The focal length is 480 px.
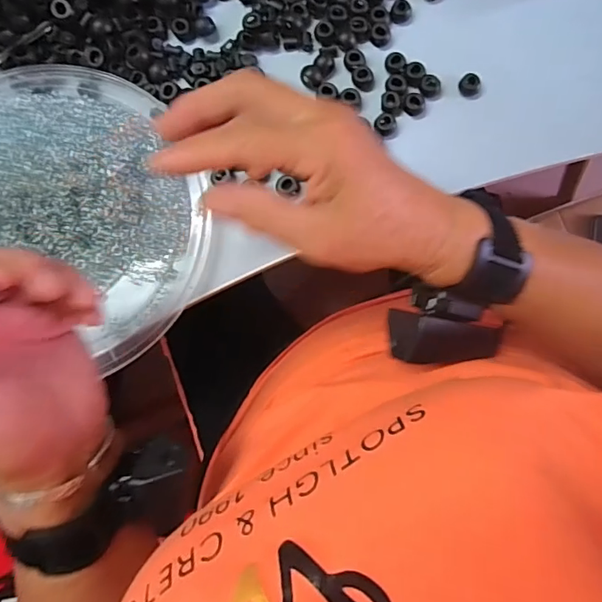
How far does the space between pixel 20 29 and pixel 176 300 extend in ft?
0.771

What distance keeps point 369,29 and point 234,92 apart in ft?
0.679

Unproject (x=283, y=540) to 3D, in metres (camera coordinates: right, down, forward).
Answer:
(-0.005, 0.098, 0.218)

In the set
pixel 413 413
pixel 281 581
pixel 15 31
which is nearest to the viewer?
pixel 281 581

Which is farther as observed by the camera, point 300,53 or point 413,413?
point 300,53

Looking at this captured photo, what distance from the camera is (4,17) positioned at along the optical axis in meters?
0.355

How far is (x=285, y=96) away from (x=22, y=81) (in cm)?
27.5

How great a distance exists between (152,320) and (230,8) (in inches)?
10.25

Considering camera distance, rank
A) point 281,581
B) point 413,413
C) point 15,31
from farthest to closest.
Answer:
point 15,31
point 413,413
point 281,581

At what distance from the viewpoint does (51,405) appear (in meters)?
0.277

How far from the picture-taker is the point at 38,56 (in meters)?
0.375

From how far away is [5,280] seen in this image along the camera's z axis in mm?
246

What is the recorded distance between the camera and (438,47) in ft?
1.236

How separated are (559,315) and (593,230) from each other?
1.323ft

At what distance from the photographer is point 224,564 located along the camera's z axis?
0.226 meters

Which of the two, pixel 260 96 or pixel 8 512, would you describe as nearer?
pixel 260 96

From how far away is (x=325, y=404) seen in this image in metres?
0.295

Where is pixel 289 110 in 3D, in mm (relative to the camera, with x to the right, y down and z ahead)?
(-4, -90, 217)

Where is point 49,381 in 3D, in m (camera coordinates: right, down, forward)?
(-0.129, 0.039, 0.279)

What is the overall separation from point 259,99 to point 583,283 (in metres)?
0.203

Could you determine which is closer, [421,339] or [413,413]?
[413,413]

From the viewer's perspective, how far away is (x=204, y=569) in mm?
230

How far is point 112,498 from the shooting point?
306 millimetres
